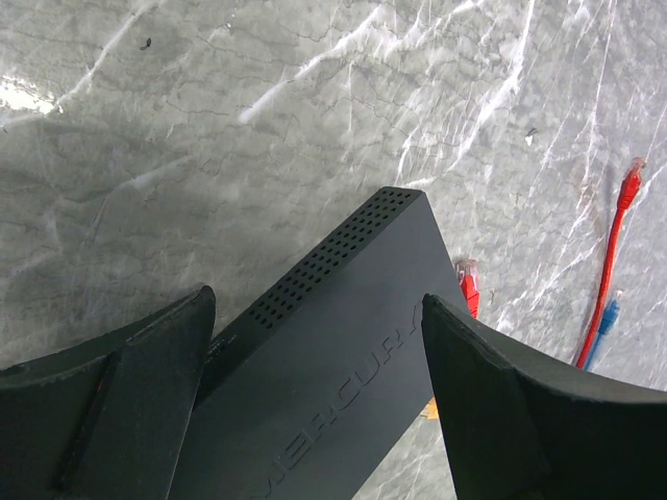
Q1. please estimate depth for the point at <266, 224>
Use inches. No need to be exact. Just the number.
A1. 6

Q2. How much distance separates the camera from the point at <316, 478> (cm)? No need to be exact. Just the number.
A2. 17

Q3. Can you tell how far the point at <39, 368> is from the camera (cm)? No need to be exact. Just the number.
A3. 8

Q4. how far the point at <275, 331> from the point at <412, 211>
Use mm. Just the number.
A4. 75

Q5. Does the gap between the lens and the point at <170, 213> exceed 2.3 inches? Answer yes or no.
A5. yes

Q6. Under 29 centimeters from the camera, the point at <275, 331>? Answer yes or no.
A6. yes

